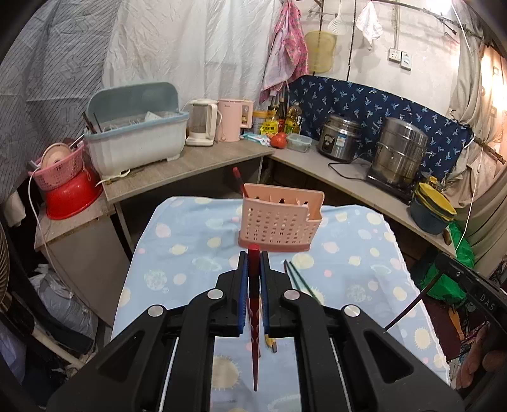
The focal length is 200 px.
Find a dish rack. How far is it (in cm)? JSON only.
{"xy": [280, 219], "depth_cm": 41.5}
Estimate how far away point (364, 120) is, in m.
1.081
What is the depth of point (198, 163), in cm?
73.0
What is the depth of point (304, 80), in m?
1.242
